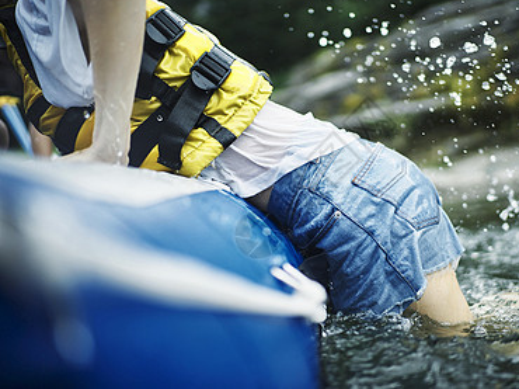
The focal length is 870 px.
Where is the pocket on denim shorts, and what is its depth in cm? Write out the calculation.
Location: (400, 187)
Edge pixels: (368, 159), (438, 221)
Apparent size = √((438 − 368)² + (221 − 159)²) = 94 px
Real size ≈ 14.4 cm
Depth = focal length × real size ÷ apparent size = 870 × 14.4 ÷ 94 = 133.3 cm
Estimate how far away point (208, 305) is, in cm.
100.1
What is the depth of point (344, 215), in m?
1.298
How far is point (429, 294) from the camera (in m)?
1.343
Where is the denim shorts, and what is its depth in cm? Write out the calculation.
Location: (365, 226)
Edge pixels: (293, 170), (425, 274)
Apparent size = √((425 − 293)² + (274 − 170)²) = 168 px
Real size ≈ 25.3 cm
Depth = focal length × real size ÷ apparent size = 870 × 25.3 ÷ 168 = 131.0 cm
